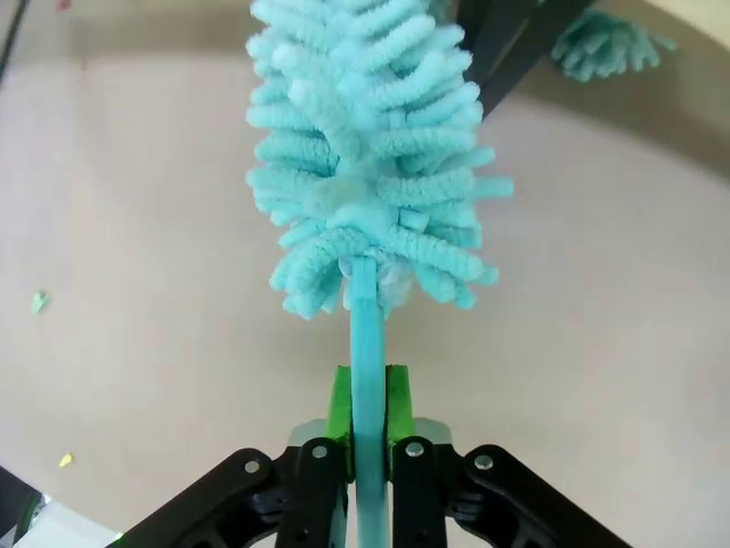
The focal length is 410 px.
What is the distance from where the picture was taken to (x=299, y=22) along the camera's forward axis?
9.3cm

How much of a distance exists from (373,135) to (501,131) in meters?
0.157

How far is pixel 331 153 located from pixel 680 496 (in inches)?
15.93

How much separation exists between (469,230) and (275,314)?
17.3 centimetres

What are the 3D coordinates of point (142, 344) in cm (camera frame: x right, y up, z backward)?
(-16.1, -4.4, -26.6)

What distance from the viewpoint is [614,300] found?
0.235m

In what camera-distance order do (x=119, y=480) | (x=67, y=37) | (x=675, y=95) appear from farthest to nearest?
(x=119, y=480) → (x=67, y=37) → (x=675, y=95)

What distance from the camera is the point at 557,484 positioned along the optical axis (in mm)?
262

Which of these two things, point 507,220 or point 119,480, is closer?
point 507,220

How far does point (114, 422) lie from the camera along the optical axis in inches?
11.12

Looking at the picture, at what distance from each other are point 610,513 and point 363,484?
292 millimetres

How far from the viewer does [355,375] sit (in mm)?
111

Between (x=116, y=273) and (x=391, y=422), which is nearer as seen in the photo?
(x=391, y=422)

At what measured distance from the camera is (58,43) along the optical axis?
0.751ft

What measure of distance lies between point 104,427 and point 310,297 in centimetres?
29.1

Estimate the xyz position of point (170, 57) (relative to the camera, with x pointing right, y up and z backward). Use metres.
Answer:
(-0.131, 0.152, -0.228)

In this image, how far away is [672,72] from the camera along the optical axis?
202 mm

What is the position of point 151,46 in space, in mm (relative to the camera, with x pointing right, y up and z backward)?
(-149, 165, -227)

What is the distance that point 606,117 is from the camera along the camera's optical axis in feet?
0.704

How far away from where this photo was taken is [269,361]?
259 mm

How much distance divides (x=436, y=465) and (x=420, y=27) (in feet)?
0.354

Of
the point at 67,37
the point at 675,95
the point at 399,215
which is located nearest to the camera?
the point at 399,215
